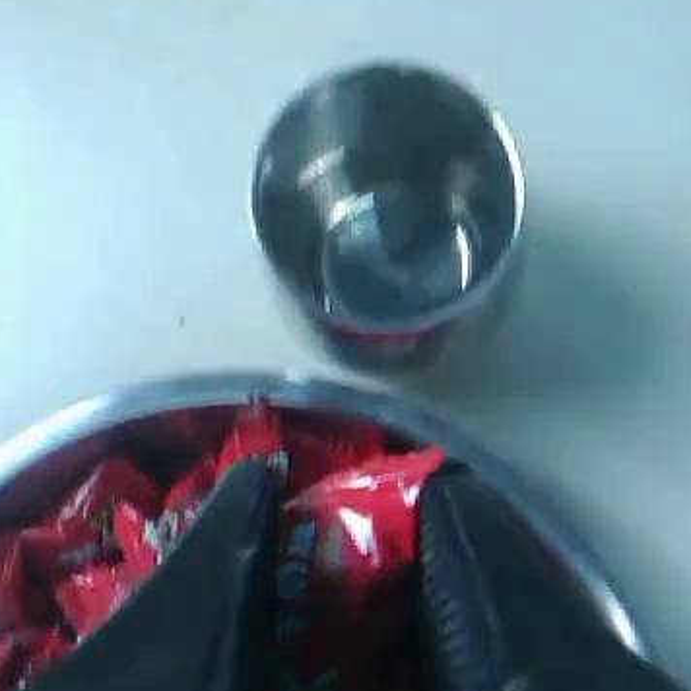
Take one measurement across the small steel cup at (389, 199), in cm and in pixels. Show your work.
Real span ≈ 7.0 cm
Edge pixels: (299, 94), (484, 311)
Apparent span = sqrt((484 - 299)^2 + (311 - 94)^2) = 285 px
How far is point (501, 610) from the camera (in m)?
0.082
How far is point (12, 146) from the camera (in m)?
0.324
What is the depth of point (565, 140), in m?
0.306
